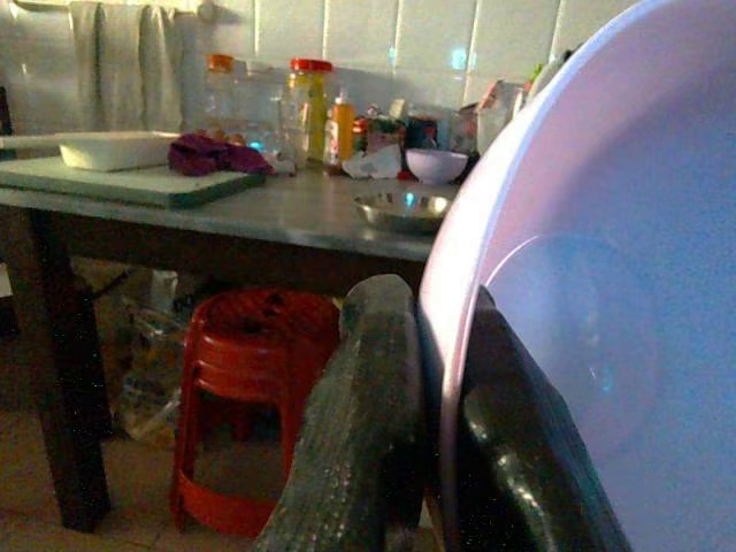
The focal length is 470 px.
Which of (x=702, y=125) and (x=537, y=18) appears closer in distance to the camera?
(x=702, y=125)

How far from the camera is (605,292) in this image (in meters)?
0.132

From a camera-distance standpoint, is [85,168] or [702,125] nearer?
[702,125]

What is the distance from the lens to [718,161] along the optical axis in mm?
122

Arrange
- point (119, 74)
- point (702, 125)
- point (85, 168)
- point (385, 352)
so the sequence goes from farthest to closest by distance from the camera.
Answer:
point (119, 74) → point (85, 168) → point (702, 125) → point (385, 352)

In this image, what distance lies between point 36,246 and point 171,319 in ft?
1.406

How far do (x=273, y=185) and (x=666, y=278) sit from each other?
2.617 ft

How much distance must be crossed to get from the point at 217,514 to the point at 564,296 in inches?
37.79

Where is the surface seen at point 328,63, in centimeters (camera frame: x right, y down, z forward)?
(-9.5, -48.7, 111.3)

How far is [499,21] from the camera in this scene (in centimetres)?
107.8

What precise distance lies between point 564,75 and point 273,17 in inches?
50.52

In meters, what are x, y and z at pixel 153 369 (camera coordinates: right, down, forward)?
(-0.509, 0.239, 1.110)

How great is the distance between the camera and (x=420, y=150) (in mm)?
1095

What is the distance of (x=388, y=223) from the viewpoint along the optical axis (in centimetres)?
60.6

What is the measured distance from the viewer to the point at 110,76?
49.02 inches

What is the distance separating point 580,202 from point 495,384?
0.083 metres

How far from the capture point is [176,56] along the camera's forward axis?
1.221m

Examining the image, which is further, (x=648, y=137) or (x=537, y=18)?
(x=537, y=18)

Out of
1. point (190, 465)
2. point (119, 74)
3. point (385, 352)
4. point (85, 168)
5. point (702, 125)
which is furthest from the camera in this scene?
point (119, 74)

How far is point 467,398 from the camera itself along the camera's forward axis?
0.203 ft

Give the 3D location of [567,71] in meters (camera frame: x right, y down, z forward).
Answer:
(0.027, -0.027, 0.063)

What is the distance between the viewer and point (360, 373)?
0.202ft

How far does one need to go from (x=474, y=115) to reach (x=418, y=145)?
0.474 ft
